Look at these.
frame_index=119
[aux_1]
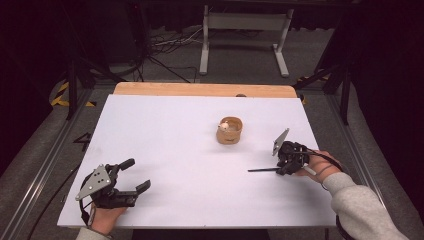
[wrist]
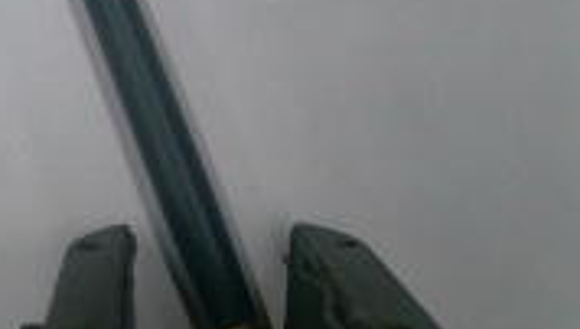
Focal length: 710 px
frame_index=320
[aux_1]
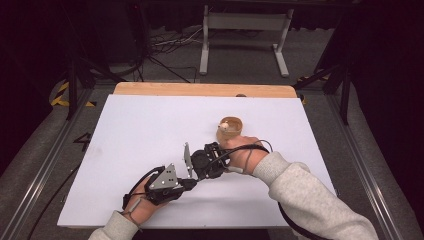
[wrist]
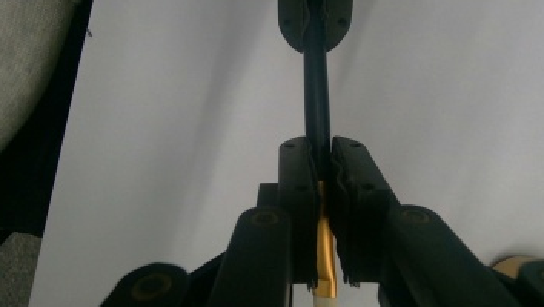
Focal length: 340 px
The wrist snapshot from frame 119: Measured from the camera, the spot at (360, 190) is 11.6 centimetres away.
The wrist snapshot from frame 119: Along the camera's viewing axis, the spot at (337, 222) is 11.5 centimetres out.
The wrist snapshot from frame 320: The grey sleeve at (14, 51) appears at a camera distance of 21.3 centimetres.
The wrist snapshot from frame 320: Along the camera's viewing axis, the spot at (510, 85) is 18.2 centimetres out.
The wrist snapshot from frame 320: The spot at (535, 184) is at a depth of 20.0 centimetres.
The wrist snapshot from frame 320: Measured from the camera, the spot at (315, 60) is 9.0 centimetres away.
